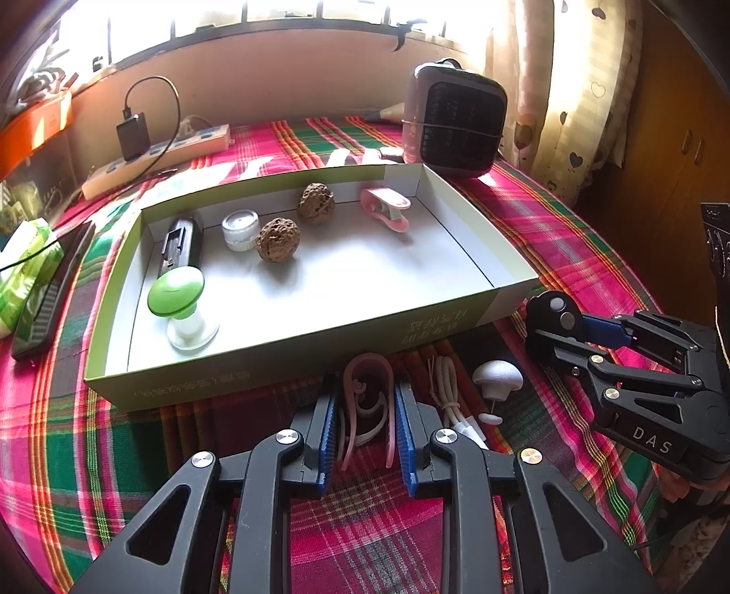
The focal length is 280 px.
camera-to-black oval remote at pixel (555, 313) distance: 5.6 inches
how much farther the pink clip at pixel (386, 208) is than the pink ear hook at pixel (367, 402): 3.2 inches
closer to viewer the green-topped stamp at pixel (176, 293) vs the small white jar at pixel (241, 230): The green-topped stamp
farther object (the dark heater at pixel (456, 121) | the shallow green-and-white box at pixel (283, 341)): The dark heater
viewer distance to the white mushroom-shaped knob at pixel (497, 377): 4.5 inches
the surface at (492, 409) camera depth: 5.0 inches
the surface at (324, 527) camera range: 3.5 inches
farther one between the surface at (381, 144) and the surface at (435, 146): The surface at (381, 144)
